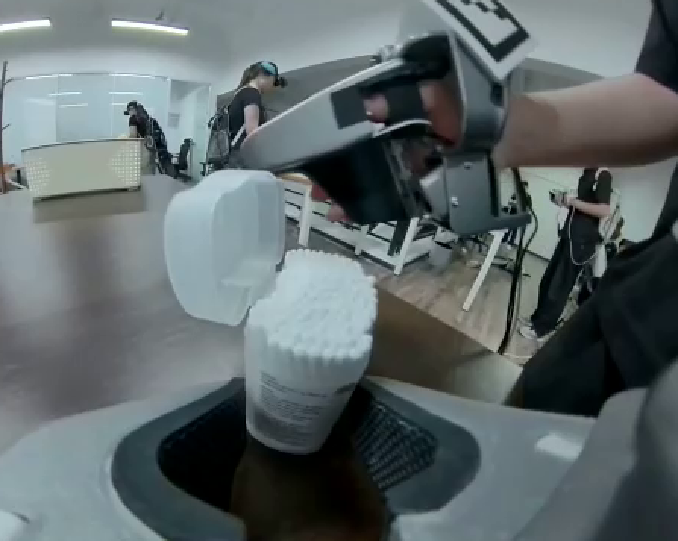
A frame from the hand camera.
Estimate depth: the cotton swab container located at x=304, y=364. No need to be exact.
Estimated at 7 centimetres.

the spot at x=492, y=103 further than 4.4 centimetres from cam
Yes

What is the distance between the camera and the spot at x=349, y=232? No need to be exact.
293 centimetres, roughly.

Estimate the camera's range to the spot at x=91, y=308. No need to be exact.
It's about 12 centimetres away.

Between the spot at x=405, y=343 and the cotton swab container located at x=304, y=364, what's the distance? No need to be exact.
Just about 13 centimetres.

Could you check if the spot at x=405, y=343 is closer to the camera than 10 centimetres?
No

